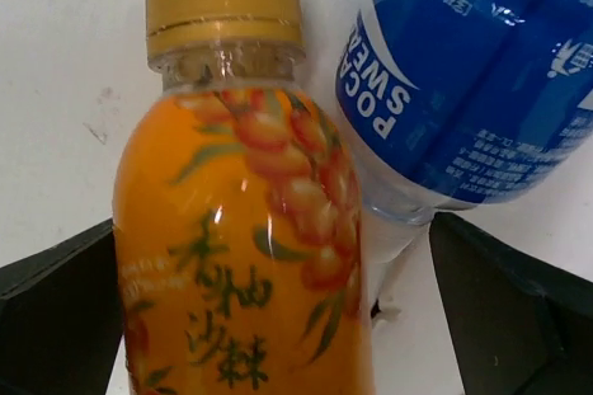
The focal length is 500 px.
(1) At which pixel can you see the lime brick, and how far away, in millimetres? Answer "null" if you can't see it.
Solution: null
(2) Point to a short orange bottle. Answer "null" if you can't see it.
Solution: (241, 278)
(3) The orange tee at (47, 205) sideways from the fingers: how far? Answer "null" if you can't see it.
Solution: null
